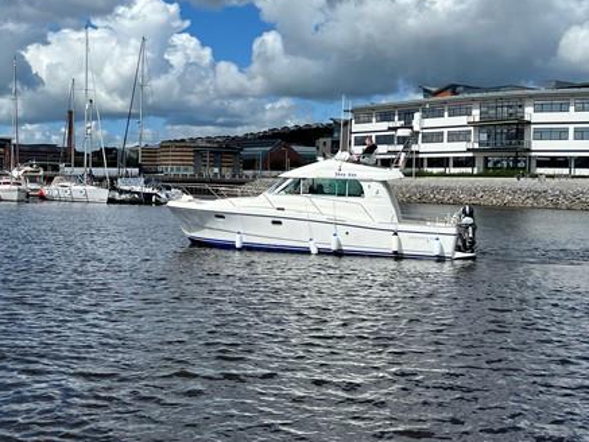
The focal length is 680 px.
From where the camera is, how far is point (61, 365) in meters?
13.1

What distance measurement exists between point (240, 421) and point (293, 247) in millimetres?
22672

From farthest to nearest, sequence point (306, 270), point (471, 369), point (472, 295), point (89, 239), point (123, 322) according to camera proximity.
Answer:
1. point (89, 239)
2. point (306, 270)
3. point (472, 295)
4. point (123, 322)
5. point (471, 369)

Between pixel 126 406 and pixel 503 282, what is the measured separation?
19022mm

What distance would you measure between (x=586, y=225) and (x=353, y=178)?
36422 mm

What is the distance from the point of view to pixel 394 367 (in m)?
14.0

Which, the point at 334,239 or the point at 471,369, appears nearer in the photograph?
the point at 471,369

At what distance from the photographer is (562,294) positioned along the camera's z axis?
79.5 feet

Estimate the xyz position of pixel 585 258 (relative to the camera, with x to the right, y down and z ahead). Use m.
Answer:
(14.78, 1.87, 35.60)

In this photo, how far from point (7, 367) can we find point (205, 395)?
13.7 ft

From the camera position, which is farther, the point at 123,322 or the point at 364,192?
the point at 364,192

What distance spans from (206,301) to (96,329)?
4656 mm

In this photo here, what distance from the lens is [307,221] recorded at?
3287 cm

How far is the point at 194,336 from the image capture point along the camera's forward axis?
1596 centimetres

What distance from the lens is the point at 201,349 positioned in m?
14.7

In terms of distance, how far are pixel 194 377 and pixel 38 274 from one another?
15.3 m

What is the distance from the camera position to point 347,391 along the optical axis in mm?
12280

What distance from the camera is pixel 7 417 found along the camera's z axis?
33.9 ft

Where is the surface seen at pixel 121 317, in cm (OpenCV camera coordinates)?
(-457, 254, 1805)

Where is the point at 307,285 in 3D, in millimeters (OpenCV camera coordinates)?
(455, 2252, 24335)

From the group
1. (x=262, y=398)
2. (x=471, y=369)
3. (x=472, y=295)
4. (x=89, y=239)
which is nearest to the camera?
(x=262, y=398)

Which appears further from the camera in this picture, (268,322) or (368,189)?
(368,189)

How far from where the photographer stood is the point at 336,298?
2181 cm
